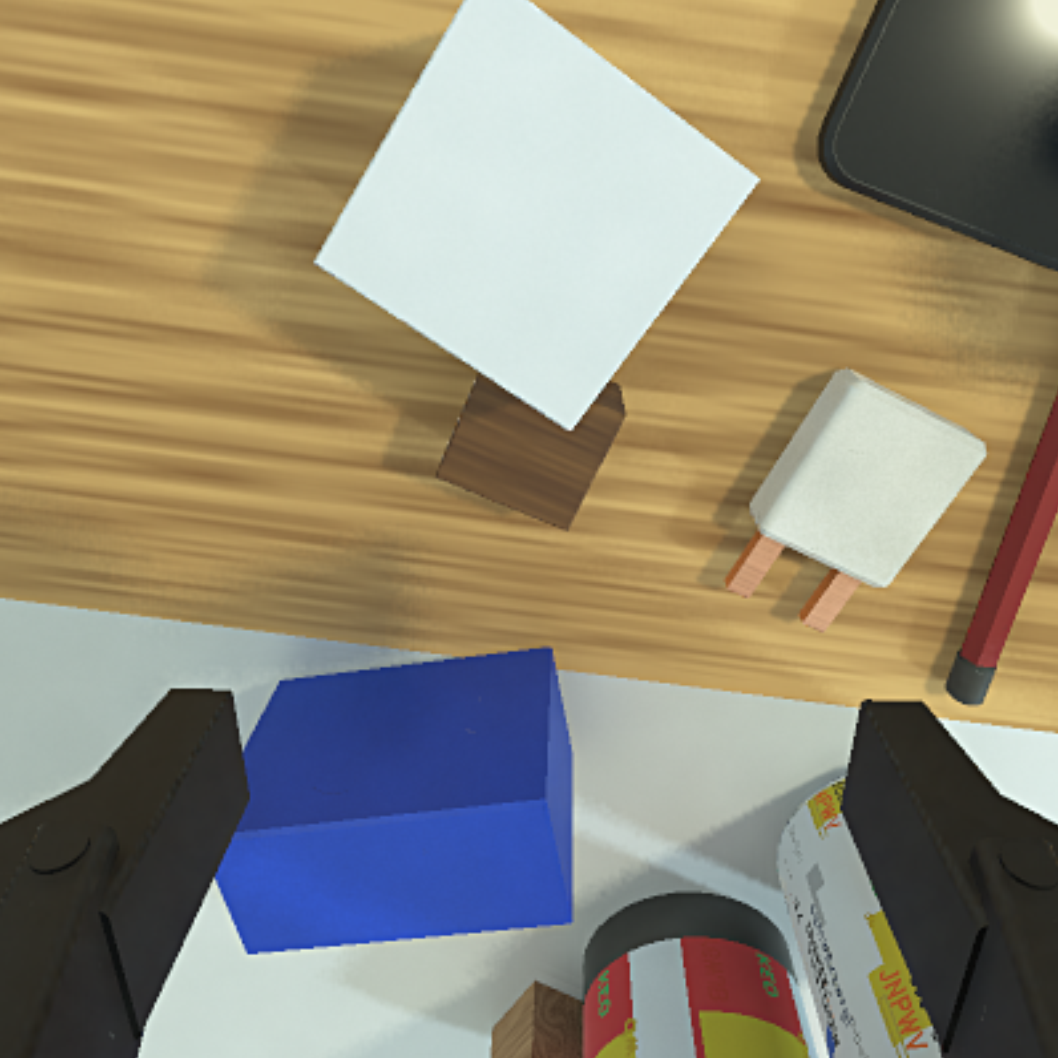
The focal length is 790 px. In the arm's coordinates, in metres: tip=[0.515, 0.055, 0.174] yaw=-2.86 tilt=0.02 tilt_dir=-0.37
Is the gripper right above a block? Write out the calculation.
Block: pixel (530, 450)
Going straight down, the gripper lands at: (557, 474)
Offset right in the picture ~ -0.007 m
Offset up in the picture ~ 0.006 m
Picture right, in the arm's axes = (cos(yaw), sin(yaw)) = (cos(-2.86), sin(-2.86)) = (-0.961, -0.278)
Picture up, in the arm's axes = (-sin(yaw), cos(yaw)) = (0.278, -0.961)
Move = offset right * picture right + offset up * picture up = -0.007 * (-0.961, -0.278) + 0.006 * (0.278, -0.961) = (0.008, -0.004) m
Target = tip + move = (0.515, 0.055) + (0.008, -0.004) = (0.523, 0.051) m
Length of the move = sqrt(0.008**2 + (-0.004)**2) = 0.009 m
Lined up (within 0.02 m)? 0.009 < 0.02, so yes
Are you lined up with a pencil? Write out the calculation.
Pencil: pixel (1051, 469)
Going straight down, the gripper lands at: (557, 474)
Offset right in the picture ~ 0.114 m
Offset up in the picture ~ -0.002 m
Picture right, in the arm's axes = (cos(yaw), sin(yaw)) = (cos(-2.86), sin(-2.86)) = (-0.961, -0.278)
Picture up, in the arm's axes = (-sin(yaw), cos(yaw)) = (0.278, -0.961)
Move = offset right * picture right + offset up * picture up = 0.114 * (-0.961, -0.278) + (-0.002) * (0.278, -0.961) = (-0.110, -0.030) m
Target = tip + move = (0.515, 0.055) + (-0.110, -0.030) = (0.405, 0.025) m
Length of the move = sqrt((-0.110)**2 + (-0.030)**2) = 0.114 m
Lined up (within 0.02 m)? 0.114 >= 0.02, so no
